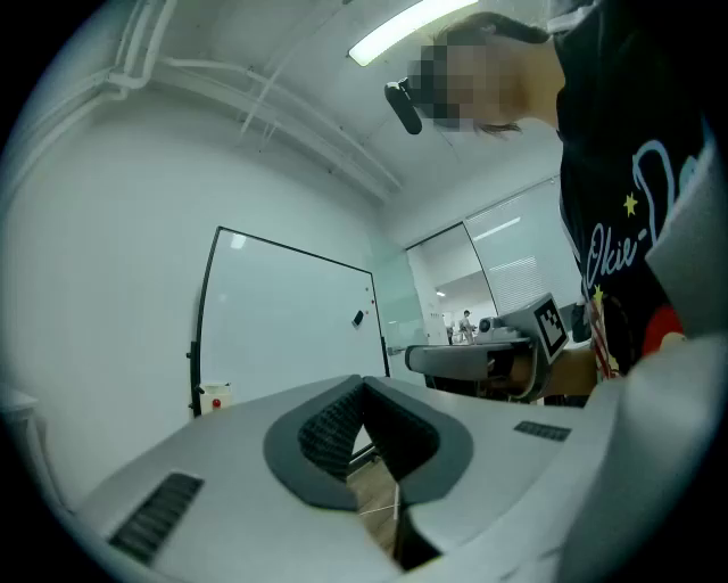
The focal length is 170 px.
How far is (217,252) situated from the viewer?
0.637m

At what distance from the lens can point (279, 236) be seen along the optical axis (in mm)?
1259

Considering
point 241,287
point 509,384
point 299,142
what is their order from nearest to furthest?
point 509,384 → point 241,287 → point 299,142

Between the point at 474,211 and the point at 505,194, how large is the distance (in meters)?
0.401

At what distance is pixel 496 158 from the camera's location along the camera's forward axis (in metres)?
1.513

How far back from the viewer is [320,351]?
0.896 metres

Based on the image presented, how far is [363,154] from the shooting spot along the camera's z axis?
6.154 feet

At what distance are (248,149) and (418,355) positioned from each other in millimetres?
2136

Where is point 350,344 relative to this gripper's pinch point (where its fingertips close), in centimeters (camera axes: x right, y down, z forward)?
(-9.5, 28.7, 95.6)

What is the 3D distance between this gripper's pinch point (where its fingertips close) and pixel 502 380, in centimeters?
14.3

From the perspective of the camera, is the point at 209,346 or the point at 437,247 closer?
the point at 209,346

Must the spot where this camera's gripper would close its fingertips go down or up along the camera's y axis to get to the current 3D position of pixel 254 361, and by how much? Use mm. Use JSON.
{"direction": "down", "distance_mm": 251}

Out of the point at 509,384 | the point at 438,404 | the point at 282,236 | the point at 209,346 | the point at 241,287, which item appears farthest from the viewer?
the point at 282,236

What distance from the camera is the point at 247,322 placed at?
66.7 cm

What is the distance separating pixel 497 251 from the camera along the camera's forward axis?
5.007 feet

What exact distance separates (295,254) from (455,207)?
6.519 ft

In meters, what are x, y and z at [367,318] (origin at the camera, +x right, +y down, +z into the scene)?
(0.025, 0.201, 1.260)

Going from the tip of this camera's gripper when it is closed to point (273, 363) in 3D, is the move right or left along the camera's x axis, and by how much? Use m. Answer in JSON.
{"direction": "left", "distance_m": 0.424}

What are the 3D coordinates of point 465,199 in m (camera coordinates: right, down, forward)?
(1.251, -1.132, 1.798)

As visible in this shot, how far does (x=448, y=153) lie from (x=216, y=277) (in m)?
2.926

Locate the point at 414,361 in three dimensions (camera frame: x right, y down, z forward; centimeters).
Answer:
(4.6, 6.4, 14.7)

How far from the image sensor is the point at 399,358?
1.394 m

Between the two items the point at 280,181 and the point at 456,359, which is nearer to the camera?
the point at 456,359

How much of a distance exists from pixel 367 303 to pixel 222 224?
1197 mm

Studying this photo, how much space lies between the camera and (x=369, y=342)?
119.4cm

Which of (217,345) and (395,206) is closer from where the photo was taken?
(217,345)

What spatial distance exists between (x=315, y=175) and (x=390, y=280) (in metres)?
1.583
